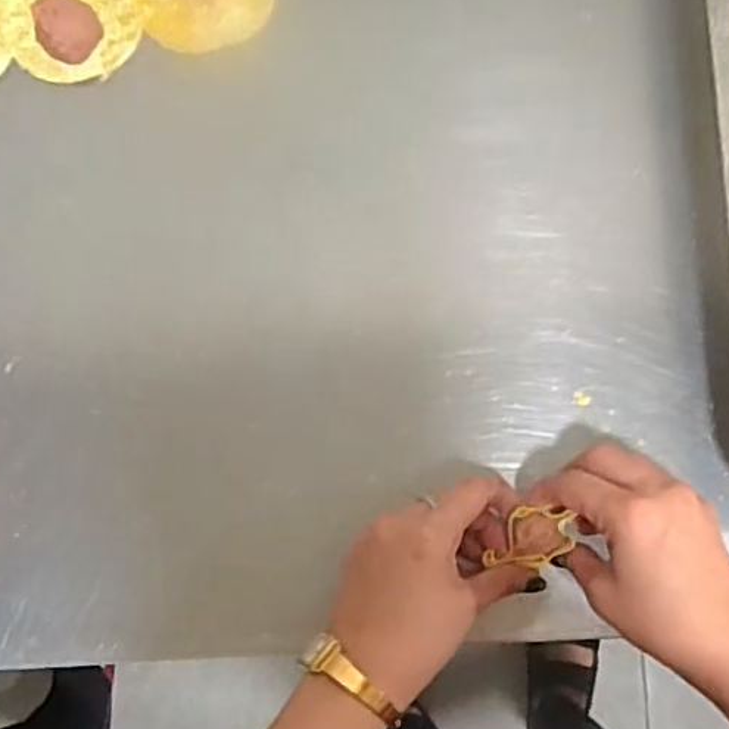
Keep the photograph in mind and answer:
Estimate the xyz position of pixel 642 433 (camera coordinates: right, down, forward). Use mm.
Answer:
(152, 41, 479)

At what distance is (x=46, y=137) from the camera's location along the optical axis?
0.527m

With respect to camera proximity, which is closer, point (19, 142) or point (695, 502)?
point (695, 502)

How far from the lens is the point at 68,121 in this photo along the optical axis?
529mm

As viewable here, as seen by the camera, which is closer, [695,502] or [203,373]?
[695,502]

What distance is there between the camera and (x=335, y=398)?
19.29 inches

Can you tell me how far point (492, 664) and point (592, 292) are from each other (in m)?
0.858

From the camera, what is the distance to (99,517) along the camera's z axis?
487 mm

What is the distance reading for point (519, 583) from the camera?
438mm

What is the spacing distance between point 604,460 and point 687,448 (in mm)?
86

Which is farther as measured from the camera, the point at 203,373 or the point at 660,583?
the point at 203,373

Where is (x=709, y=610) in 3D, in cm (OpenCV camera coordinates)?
(14.7, 10.6, 36.0)

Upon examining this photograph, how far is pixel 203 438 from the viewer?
1.613 ft

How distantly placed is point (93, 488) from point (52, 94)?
230 millimetres

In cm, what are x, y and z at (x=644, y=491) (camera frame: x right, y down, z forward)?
(12.7, 6.0, 39.5)

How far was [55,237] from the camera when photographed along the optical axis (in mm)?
513

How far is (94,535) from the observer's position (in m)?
0.485

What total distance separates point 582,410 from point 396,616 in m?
0.166

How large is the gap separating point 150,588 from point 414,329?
210 millimetres

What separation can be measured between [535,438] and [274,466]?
0.480 feet

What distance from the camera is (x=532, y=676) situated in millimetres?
1201
